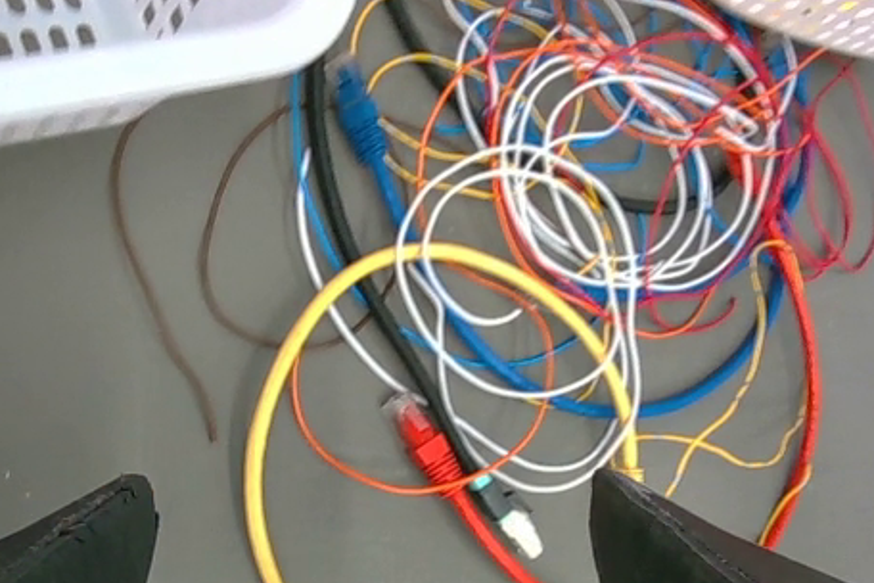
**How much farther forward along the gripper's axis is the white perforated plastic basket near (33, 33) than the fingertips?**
Roughly 17 centimeters.

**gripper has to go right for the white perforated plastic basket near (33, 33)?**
No.

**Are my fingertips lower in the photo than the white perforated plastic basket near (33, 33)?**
Yes.

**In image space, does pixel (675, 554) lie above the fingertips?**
No.

